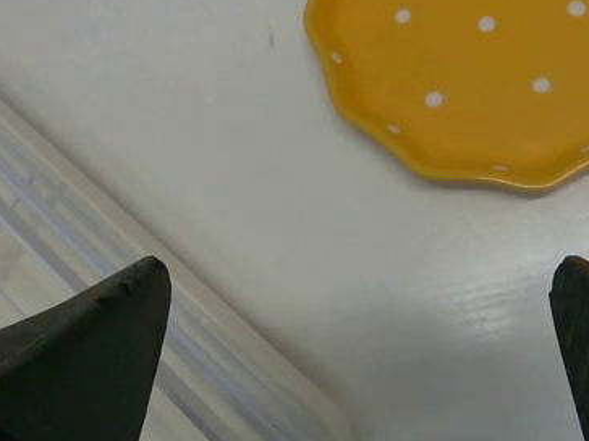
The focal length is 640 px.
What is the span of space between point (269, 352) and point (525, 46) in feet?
0.56

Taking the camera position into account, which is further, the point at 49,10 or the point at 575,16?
the point at 49,10

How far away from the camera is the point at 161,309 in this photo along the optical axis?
14.8 cm

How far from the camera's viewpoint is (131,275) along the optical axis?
5.32 inches

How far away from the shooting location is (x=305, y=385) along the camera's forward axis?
0.874 ft

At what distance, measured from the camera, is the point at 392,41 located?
0.28 metres

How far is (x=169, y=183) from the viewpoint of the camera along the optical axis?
1.019 feet

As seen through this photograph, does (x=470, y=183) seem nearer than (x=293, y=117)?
Yes

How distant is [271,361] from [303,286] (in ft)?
0.11

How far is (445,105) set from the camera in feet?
0.87

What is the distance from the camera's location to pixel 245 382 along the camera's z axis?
269 mm

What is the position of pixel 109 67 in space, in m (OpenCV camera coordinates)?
(-0.096, -0.080, 0.335)

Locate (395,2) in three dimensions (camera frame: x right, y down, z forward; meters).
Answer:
(0.045, -0.099, 0.279)

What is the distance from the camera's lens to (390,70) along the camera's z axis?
0.28m

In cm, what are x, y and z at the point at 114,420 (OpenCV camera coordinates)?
(-3.3, 3.6, 12.1)

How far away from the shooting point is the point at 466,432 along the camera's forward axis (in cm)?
24.6

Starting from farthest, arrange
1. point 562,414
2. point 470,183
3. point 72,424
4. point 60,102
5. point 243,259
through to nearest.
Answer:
point 60,102, point 243,259, point 470,183, point 562,414, point 72,424

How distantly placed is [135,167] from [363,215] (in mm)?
118

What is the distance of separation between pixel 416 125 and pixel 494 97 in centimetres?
3.5

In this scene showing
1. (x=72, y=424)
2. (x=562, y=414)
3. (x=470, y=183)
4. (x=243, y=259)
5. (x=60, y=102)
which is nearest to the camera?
(x=72, y=424)

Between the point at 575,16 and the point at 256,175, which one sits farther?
the point at 256,175

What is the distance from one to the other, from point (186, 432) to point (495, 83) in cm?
20.1

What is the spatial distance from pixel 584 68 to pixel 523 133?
3.7 cm
